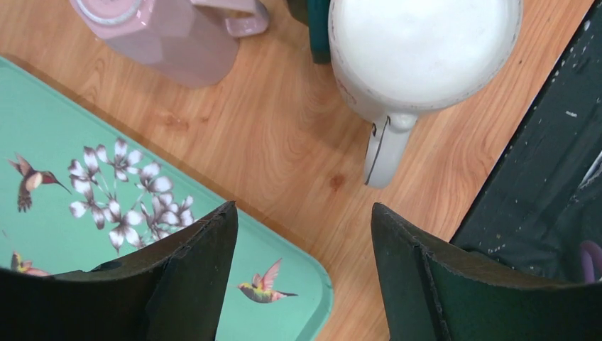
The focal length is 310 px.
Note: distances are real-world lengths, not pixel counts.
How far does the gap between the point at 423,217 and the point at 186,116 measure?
0.806 feet

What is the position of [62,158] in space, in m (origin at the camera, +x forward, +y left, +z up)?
(0.318, 0.255, 0.016)

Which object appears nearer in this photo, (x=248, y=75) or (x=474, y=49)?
(x=474, y=49)

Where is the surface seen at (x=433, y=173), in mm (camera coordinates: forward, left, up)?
(275, -114, 0)

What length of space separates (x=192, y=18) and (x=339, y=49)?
0.113 meters

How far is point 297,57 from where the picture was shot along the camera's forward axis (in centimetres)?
28.3

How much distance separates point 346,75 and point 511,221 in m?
0.207

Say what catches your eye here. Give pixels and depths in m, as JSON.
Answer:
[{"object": "white mug", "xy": [419, 49], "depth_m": 0.164}, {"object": "pink mug", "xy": [177, 42], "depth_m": 0.212}, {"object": "counter", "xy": [284, 135], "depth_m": 0.290}, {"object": "tray", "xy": [57, 121], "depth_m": 0.315}]

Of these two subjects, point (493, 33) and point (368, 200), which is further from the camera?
point (368, 200)

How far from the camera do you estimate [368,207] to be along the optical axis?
0.285m

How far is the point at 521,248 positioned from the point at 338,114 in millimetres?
200

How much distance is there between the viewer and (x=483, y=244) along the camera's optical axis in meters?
0.272

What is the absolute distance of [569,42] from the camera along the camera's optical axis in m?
0.255

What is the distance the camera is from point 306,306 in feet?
0.974

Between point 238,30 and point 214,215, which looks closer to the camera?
point 214,215

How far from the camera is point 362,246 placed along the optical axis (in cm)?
28.9

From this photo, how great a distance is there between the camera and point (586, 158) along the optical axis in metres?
0.254

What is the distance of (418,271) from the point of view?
0.088 m
